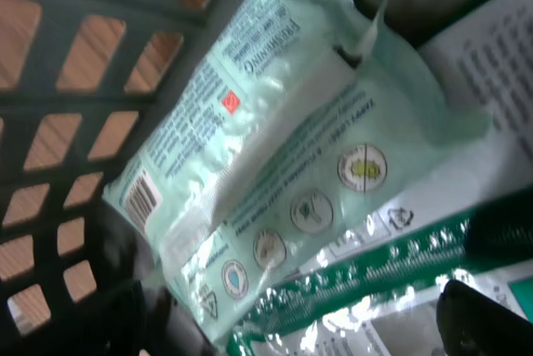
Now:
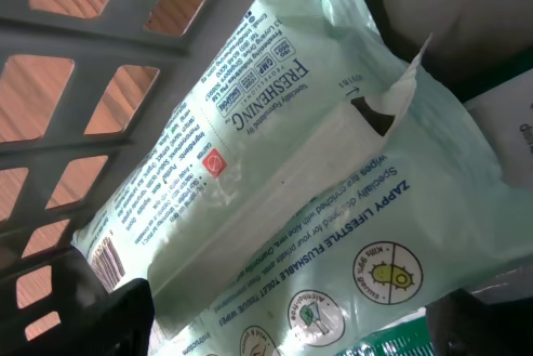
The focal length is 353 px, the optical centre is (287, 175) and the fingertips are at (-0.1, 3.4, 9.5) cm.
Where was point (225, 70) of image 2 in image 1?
[237, 31]
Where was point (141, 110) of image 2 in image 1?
[167, 71]
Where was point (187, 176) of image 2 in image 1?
[209, 114]
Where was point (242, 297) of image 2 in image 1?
[254, 208]
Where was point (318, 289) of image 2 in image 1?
[312, 187]
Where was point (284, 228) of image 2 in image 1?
[286, 145]
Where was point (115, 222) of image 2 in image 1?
[147, 162]
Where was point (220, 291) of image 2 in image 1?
[236, 206]
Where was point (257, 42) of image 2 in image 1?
[261, 8]
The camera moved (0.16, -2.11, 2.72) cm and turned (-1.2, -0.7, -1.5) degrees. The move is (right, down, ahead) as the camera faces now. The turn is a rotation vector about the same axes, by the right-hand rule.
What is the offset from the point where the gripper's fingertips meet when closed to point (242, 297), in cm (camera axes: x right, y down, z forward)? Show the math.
Match in image 1: (254, 208)
Lens distortion: small
Corrected for the turn = (254, 208) rotated by (1.2, 0.7, 1.5) degrees = (258, 200)
Parallax in y = 200 - 297 = -97 px
Pixels from centre = 200 - 175 = 25 px
Depth = (focal length * move down - pixels from centre * move ahead) / parallax = (353 * (-2.11) - 25 * 2.72) / (-97) = (-744.83 - 68) / (-97) = -812.83 / (-97) = 8.4 cm
Right of the camera = (x - centre x) * depth / focal length = (242 - 287) * 8.4 / 353 = -1.1 cm
Down from the camera = (y - centre y) * depth / focal length = (297 - 175) * 8.4 / 353 = 2.9 cm
From the fingertips = (right, down, depth) - fingertips = (-1.1, 2.9, 8.4) - (-0.1, 3.4, 9.5) = (-1.0, -0.5, -1.1) cm
Would closing now pinch that exact spot? yes
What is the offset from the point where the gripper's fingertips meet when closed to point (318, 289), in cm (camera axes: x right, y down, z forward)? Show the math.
Match in image 1: (312, 187)
Lens distortion: small
Corrected for the turn = (312, 187) rotated by (1.2, 0.7, 1.5) degrees = (316, 180)
Parallax in y = 180 - 289 = -109 px
Pixels from centre = 180 - 175 = 5 px
Depth = (focal length * move down - pixels from centre * move ahead) / parallax = (353 * (-2.11) - 5 * 2.72) / (-109) = (-744.83 - 13.6) / (-109) = -758.43 / (-109) = 7.0 cm
Right of the camera = (x - centre x) * depth / focal length = (318 - 287) * 7.0 / 353 = 0.6 cm
Down from the camera = (y - centre y) * depth / focal length = (289 - 175) * 7.0 / 353 = 2.3 cm
From the fingertips = (right, down, depth) - fingertips = (0.6, 2.3, 7.0) - (-0.1, 3.4, 9.5) = (0.7, -1.1, -2.5) cm
Would closing now pinch that exact spot? no
